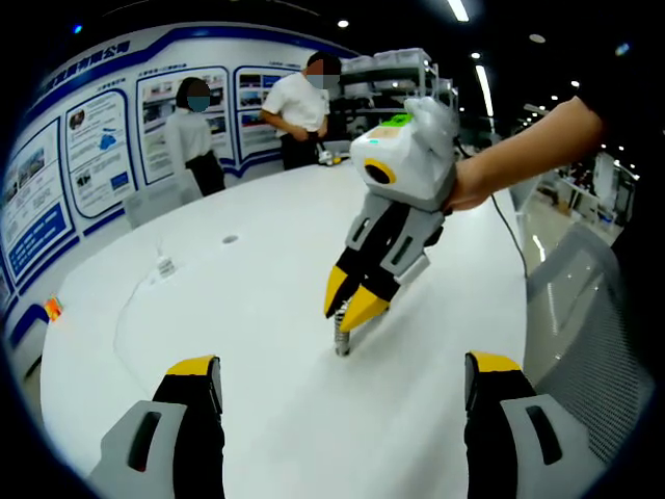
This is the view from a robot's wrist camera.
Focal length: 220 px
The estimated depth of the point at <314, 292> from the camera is 13 inches.
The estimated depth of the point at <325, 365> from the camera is 9 inches.
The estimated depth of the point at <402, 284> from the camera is 7 inches.
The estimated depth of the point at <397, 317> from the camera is 11 inches.
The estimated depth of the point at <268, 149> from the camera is 86 inches.
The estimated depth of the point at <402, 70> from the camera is 66 inches.
